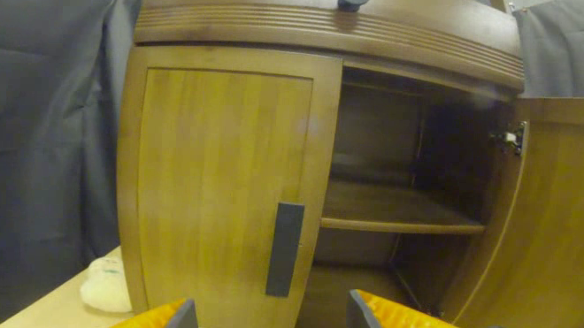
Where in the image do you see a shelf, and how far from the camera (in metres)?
(394, 212), 0.414 metres

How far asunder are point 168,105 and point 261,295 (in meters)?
0.33

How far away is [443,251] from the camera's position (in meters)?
0.48

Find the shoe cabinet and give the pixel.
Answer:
(314, 13)

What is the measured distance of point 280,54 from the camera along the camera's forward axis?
0.32 m

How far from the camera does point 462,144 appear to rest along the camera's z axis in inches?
19.13

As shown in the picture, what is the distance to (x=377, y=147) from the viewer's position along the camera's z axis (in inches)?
28.30

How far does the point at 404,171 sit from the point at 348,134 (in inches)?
7.85

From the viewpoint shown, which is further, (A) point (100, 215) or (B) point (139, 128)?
(A) point (100, 215)

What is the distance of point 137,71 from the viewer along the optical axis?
31.0cm

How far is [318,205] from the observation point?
1.148 ft

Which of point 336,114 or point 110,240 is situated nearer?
point 336,114

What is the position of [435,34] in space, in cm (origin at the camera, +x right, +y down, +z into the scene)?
(20.2, -19.6, 31.4)

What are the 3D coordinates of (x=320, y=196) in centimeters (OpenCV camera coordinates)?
(3.6, 4.6, 34.8)

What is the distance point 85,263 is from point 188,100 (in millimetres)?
1115

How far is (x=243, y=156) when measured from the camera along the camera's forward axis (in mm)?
337

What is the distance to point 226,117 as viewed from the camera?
327mm

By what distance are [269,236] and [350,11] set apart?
1.144 ft

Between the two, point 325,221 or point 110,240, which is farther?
point 110,240
